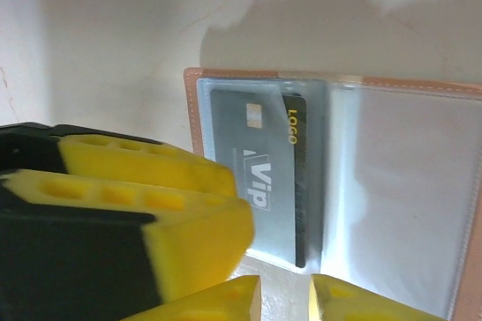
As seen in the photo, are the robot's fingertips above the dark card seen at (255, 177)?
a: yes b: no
b: no
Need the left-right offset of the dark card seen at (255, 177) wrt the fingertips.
1.5 cm left.
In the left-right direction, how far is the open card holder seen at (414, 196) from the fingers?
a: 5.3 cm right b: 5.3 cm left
a: 5.3 cm right
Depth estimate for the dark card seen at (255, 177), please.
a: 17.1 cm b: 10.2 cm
a: 17.1 cm
